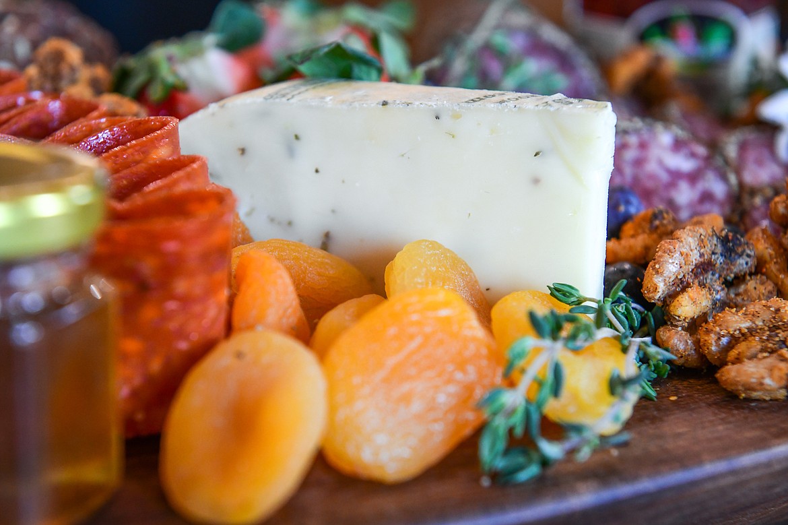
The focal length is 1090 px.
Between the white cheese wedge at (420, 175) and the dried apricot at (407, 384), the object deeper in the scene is the white cheese wedge.
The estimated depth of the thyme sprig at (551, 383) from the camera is 19.8 centimetres.
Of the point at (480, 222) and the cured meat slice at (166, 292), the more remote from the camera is the point at (480, 222).
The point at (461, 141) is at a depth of 25.0 centimetres.
